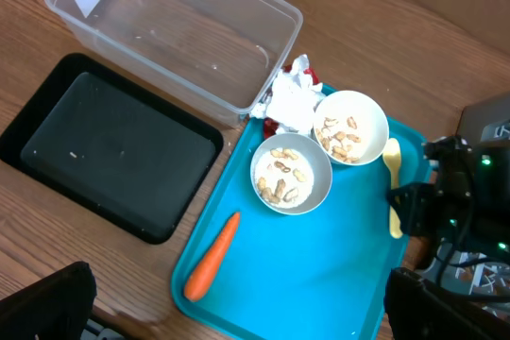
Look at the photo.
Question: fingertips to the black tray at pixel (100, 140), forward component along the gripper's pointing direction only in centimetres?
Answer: 36.6 cm

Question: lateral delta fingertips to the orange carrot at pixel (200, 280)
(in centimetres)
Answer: left 5.4 cm

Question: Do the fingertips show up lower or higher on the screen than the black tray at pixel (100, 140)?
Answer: lower

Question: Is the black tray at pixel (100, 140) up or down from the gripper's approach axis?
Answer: down

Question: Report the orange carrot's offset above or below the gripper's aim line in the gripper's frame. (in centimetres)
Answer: down 24.4 cm

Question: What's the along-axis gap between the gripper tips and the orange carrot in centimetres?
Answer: 23.8 cm

